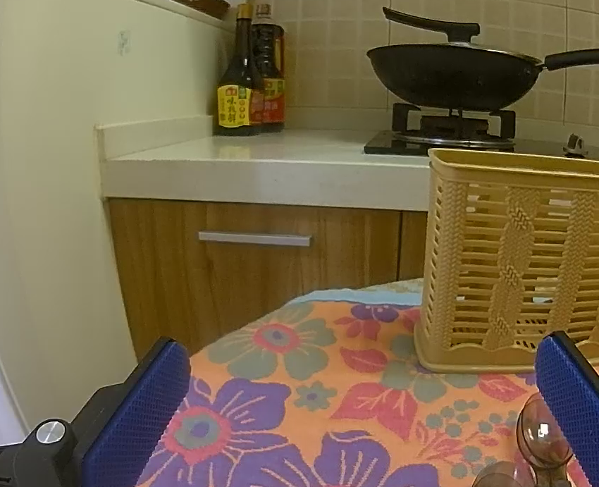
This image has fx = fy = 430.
What's the depth of the spot at (592, 46) in this frame?
[A] 116.2 cm
[B] 58.8 cm
[C] 82.7 cm
[D] 163.4 cm
C
What's the distance to the spot at (225, 447) from the camera position?
[A] 65.3 cm
[B] 45.8 cm
[C] 32.1 cm
[D] 22.5 cm
D
I need to know which of the spot at (216, 167) and the spot at (27, 192) is farther from the camera.
[A] the spot at (27, 192)
[B] the spot at (216, 167)
B
is the spot at (361, 472) more distant from the lens than the spot at (432, 375)
[A] Yes
[B] No
B
